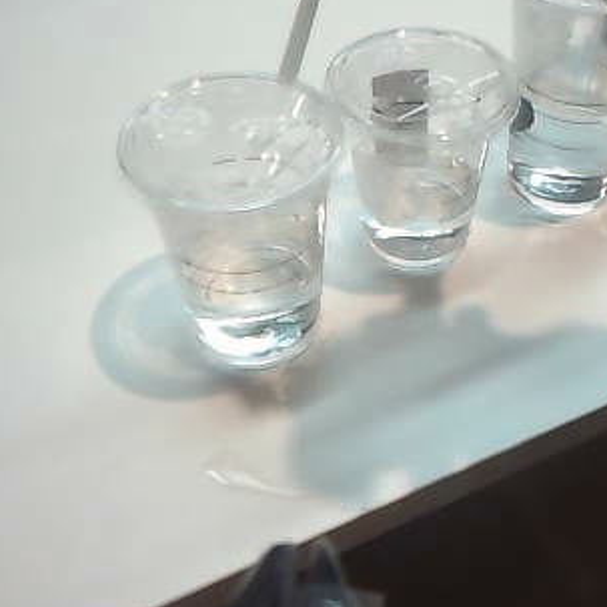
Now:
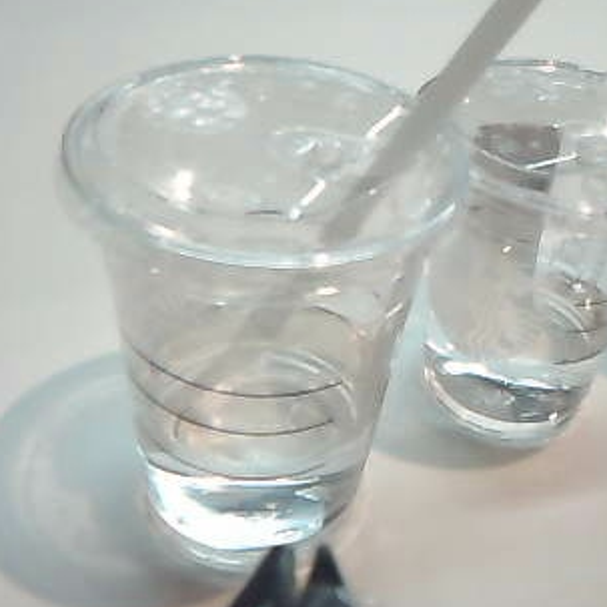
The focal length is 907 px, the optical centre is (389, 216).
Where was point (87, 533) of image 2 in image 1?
[168, 363]
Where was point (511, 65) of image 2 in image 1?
[382, 35]
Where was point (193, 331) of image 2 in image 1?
[209, 243]
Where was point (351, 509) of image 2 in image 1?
[318, 324]
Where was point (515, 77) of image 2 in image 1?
[387, 42]
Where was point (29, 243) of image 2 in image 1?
[82, 190]
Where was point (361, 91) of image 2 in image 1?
[278, 89]
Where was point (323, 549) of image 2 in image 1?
[308, 351]
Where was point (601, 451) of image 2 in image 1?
[476, 268]
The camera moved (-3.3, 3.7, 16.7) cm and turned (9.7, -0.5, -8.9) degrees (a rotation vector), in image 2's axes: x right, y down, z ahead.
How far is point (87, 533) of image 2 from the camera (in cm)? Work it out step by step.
In image 1: (168, 363)
Lens distortion: small
Corrected for the turn = (168, 363) rotated by (-9.7, 0.5, 8.9) degrees = (135, 488)
Parallax in x = 135 - 87 = 48 px
Pixels from centre = 135 - 389 = -254 px
Depth = (focal length * move right - pixels from centre * move ahead) / parallax = (907 * (-3.3) - (-254) * 16.7) / 48 = (-2993.1 - (-4241.8)) / 48 = 1248.7 / 48 = 26.0 cm
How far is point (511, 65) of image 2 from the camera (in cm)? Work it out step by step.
In image 1: (382, 35)
Lens distortion: small
Corrected for the turn = (382, 35) rotated by (-9.7, 0.5, 8.9) degrees = (406, 192)
Parallax in y = 192 - 65 = 127 px
Pixels from centre = 192 - 216 = -24 px
Depth = (focal length * move down - pixels from centre * move ahead) / parallax = (907 * 3.7 - (-24) * 16.7) / 127 = (3355.9 - (-400.8)) / 127 = 3756.7 / 127 = 29.6 cm
